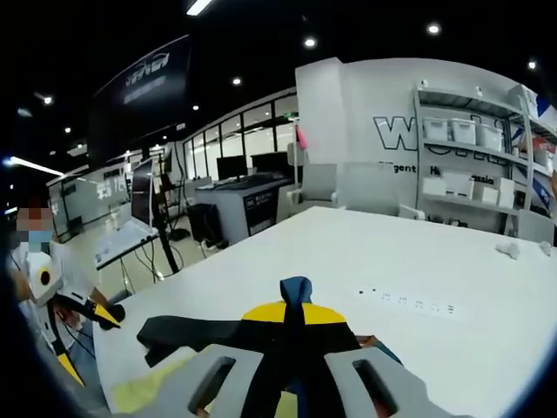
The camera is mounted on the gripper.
the depth at the spot at pixel <245, 137>, in m?

4.12 m

Quick one: the spot at pixel <246, 244> nearer the lens than the spot at pixel <377, 109>? (yes/no)

yes

What depth would a depth sensor at the camera report for the spot at pixel <139, 217>, in m?

0.53 m

What's the distance from my viewpoint to the spot at pixel <411, 89>, in m?

1.57 m

in the picture how much farther away the spot at pixel <184, 158> is than the spot at pixel <329, 136>
Report lengths in m.

3.04 m

